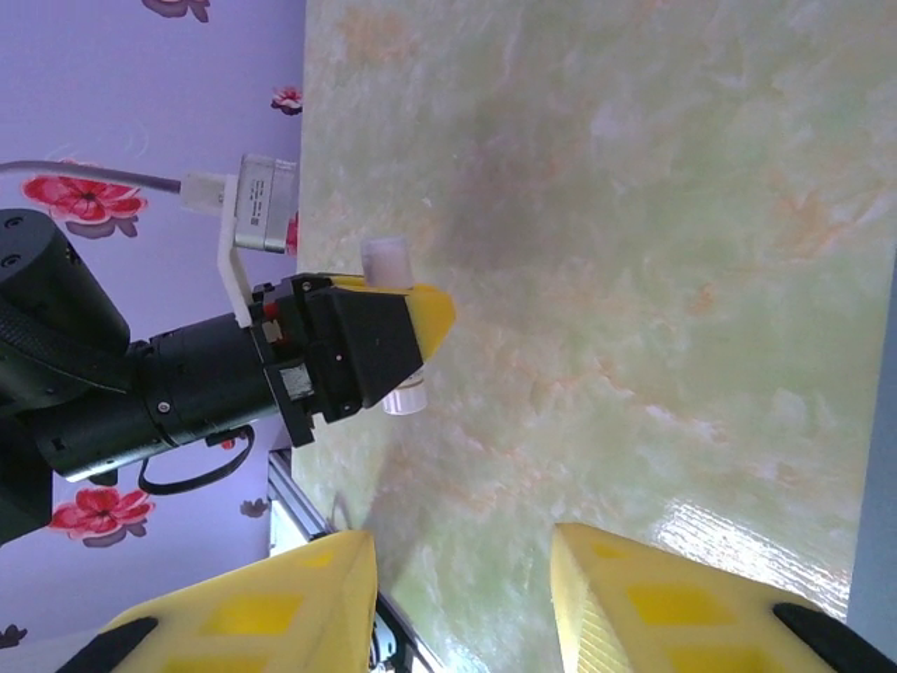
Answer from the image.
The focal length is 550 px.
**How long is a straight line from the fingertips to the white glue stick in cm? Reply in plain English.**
That's about 21.1 cm.

